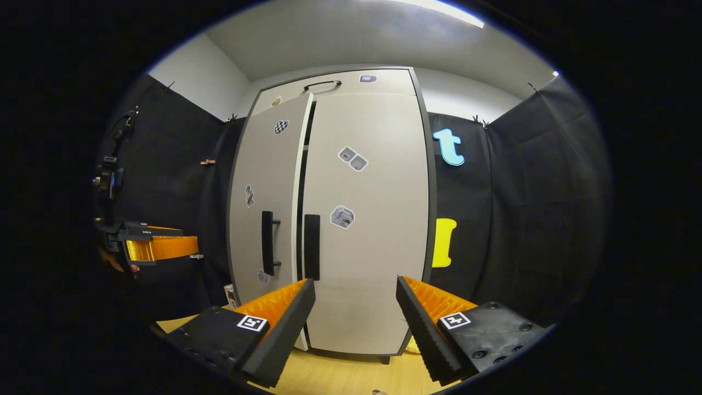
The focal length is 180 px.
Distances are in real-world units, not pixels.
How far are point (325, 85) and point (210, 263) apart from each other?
45.27 inches

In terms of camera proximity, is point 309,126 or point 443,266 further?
point 443,266

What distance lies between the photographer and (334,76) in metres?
0.413

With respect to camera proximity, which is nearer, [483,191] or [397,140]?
[397,140]

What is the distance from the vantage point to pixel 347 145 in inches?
14.26

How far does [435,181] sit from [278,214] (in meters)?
0.336

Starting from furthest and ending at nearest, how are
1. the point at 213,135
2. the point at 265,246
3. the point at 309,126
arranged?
1. the point at 213,135
2. the point at 309,126
3. the point at 265,246

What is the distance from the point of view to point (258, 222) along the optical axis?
14.69 inches

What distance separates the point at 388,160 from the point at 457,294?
3.557ft

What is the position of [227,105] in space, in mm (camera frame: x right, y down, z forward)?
(-1129, -999, 1054)

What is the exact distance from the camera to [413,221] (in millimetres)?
327

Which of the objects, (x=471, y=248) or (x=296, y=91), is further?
(x=471, y=248)

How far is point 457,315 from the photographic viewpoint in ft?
0.202

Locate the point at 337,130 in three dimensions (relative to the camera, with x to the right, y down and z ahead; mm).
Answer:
(-33, -187, 371)

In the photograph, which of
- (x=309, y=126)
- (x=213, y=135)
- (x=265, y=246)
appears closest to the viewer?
(x=265, y=246)

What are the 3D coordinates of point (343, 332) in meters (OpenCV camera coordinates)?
(-0.020, 0.373, 0.324)

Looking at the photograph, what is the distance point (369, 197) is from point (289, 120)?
0.290 metres

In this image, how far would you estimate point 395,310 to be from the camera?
31.1cm

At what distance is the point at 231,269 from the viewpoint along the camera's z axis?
0.410m

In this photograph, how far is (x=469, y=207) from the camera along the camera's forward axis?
0.865 m

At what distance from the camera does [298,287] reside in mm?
125

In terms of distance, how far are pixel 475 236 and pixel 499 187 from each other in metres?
0.380

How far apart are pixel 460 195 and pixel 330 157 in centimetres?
85.8
